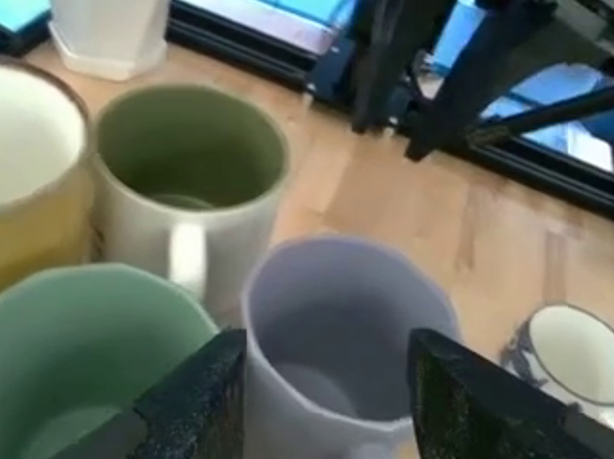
- whats the distance to the lavender mug at (349,343) from the gripper fingers
(Unit: metres) No need to be exact. Number only.
= 0.20
